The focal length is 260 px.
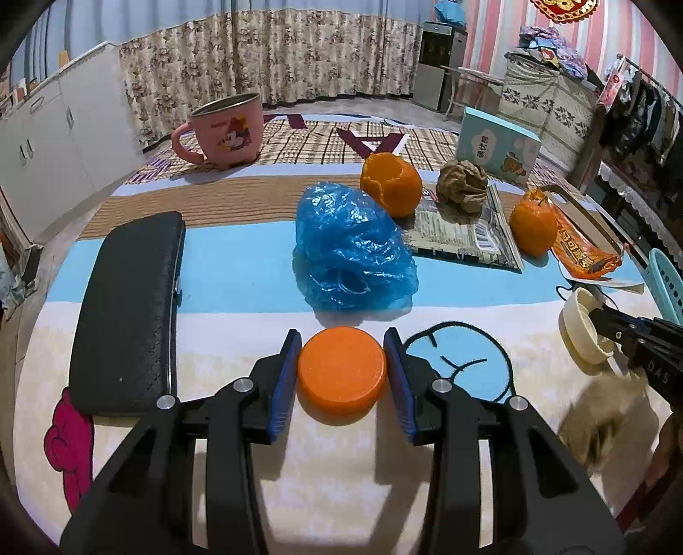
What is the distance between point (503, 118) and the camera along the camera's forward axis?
160.2 cm

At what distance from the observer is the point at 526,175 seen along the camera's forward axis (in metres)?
0.27

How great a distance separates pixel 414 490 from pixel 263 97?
250.7cm

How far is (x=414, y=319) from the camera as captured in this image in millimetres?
144

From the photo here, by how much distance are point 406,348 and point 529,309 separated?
0.10m

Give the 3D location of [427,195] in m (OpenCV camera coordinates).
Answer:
(0.080, -0.071, 0.229)

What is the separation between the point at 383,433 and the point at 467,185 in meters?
0.18

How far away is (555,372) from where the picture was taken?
118 mm

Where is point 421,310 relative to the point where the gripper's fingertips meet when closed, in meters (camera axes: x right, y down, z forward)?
(0.047, -0.012, 0.018)

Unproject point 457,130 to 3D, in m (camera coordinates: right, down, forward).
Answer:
(1.003, -1.214, 1.886)

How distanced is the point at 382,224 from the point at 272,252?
0.08m

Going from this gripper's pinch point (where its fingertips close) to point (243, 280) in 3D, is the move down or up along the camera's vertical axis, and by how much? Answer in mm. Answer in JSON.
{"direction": "up", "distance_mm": 29}

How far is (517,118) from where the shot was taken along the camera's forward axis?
1.49 metres

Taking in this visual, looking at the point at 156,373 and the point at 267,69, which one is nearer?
the point at 156,373

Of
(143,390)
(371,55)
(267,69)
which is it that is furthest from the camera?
(371,55)

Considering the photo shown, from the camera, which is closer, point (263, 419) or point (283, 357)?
point (263, 419)

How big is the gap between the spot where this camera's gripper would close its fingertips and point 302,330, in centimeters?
2.2

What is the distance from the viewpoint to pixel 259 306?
14.5cm

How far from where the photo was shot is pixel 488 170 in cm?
29.4

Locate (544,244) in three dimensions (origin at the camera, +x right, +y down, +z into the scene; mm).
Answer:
(174, -23, 176)

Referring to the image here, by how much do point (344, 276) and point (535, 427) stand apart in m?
0.11

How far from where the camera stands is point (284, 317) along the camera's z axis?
0.464ft

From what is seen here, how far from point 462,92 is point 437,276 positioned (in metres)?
2.85

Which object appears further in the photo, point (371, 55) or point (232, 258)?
point (371, 55)

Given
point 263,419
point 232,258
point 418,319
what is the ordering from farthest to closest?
point 232,258
point 418,319
point 263,419

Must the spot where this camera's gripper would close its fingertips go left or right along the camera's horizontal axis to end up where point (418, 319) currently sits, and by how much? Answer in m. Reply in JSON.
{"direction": "right", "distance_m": 0.044}

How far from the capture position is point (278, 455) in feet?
0.31
